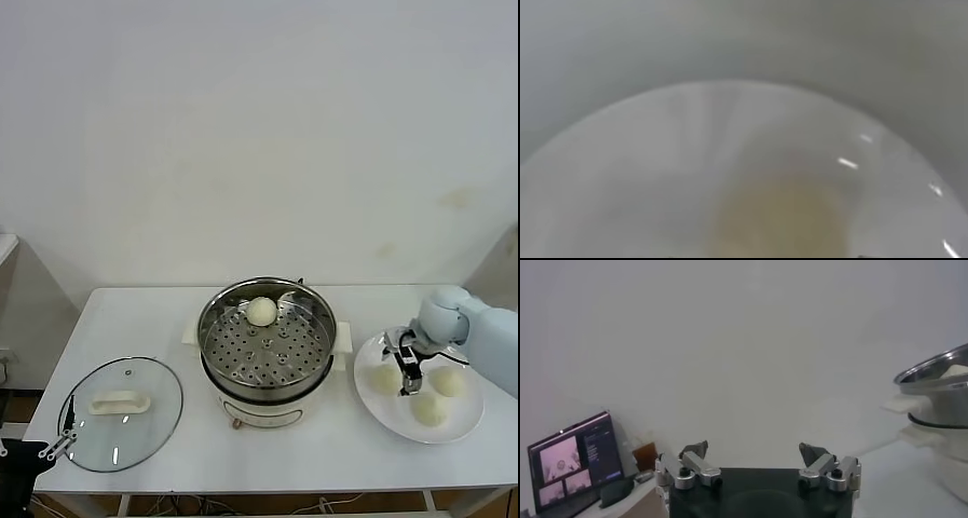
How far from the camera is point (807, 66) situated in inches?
10.59

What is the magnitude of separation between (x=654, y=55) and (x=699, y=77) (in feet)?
0.091

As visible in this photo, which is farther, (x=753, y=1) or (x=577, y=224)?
(x=753, y=1)

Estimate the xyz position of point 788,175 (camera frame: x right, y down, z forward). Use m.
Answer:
(0.024, 0.026, 0.253)

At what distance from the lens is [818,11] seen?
0.271 m

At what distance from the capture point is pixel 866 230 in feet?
0.850

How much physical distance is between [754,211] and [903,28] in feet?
0.463

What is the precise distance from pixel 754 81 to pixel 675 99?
49 millimetres

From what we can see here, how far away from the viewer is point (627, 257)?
0.800ft

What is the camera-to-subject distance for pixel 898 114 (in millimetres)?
277

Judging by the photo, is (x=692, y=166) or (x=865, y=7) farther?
(x=865, y=7)

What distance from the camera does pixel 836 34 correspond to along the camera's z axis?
0.273 metres

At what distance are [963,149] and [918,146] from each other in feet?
0.100

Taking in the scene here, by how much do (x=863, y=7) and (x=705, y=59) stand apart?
0.323 ft

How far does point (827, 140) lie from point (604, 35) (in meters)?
0.133

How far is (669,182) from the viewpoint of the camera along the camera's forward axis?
245mm

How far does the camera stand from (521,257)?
0.761 feet

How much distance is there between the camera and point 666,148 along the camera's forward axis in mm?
241

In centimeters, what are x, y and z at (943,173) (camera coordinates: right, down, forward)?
(12.3, 2.8, 28.0)

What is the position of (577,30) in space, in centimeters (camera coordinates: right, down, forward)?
(-8.9, -5.2, 25.0)
